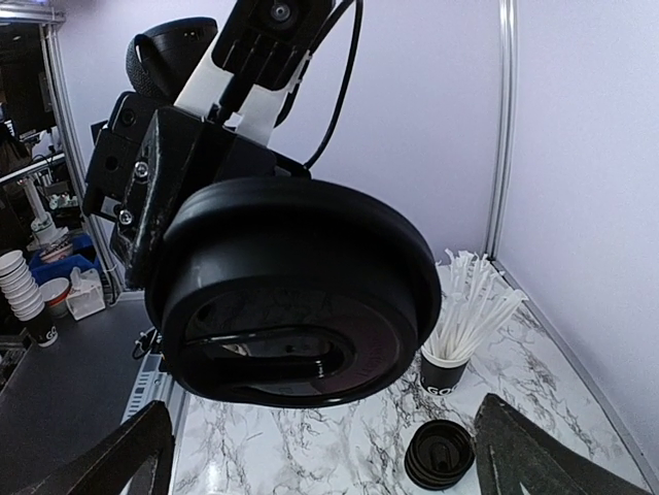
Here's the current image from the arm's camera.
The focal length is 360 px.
* **measured depth of the black lid (centimetres):** 39.8
* **the black lid lateral displacement (centimetres):** 15.7 right
